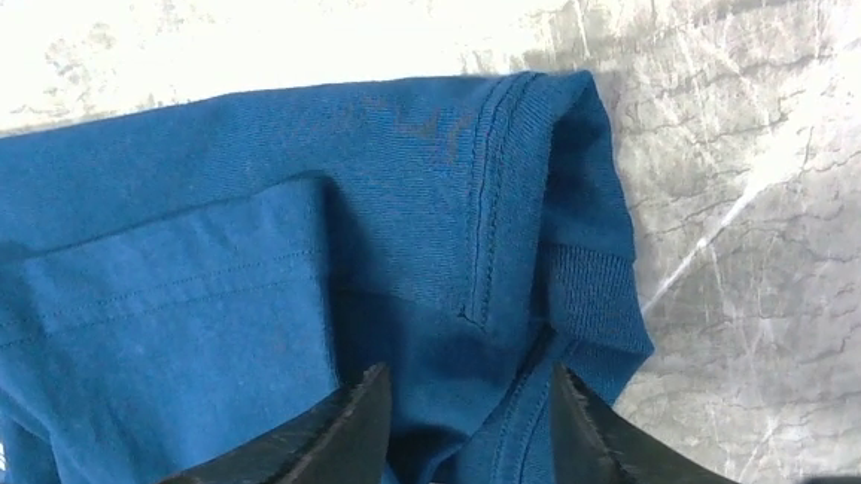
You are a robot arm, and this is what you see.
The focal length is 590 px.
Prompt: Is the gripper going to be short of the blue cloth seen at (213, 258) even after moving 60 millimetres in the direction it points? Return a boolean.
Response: False

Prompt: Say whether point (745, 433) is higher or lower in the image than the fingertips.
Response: Lower

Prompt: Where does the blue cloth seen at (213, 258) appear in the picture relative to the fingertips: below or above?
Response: Above

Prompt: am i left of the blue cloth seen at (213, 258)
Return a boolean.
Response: False

